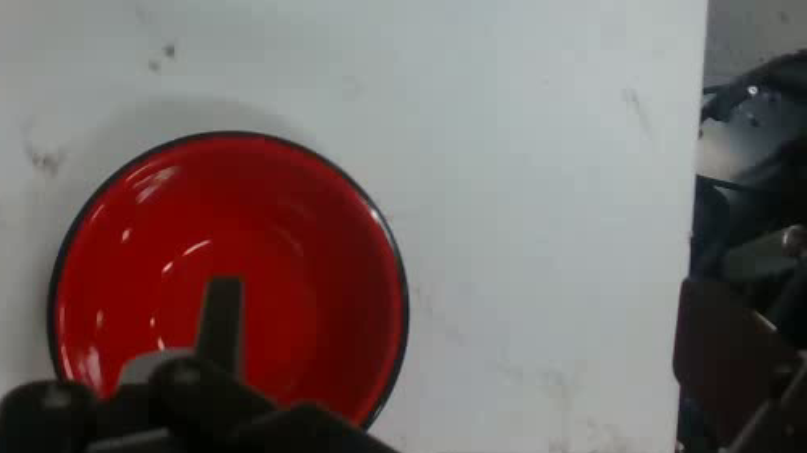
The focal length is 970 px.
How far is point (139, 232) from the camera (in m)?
0.446
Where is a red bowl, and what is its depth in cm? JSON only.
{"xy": [249, 207], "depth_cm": 45.6}
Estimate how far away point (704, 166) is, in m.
0.932
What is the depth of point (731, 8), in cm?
116.0
